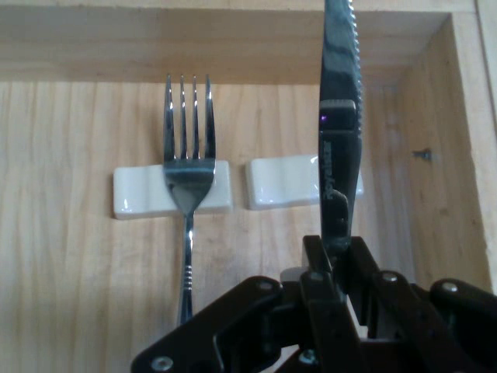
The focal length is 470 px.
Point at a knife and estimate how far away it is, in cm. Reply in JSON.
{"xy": [340, 88], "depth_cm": 15.5}
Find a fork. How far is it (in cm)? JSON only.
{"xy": [189, 176], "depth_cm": 30.6}
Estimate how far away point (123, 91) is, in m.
0.343
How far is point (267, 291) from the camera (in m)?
0.133
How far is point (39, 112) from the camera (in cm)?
33.4
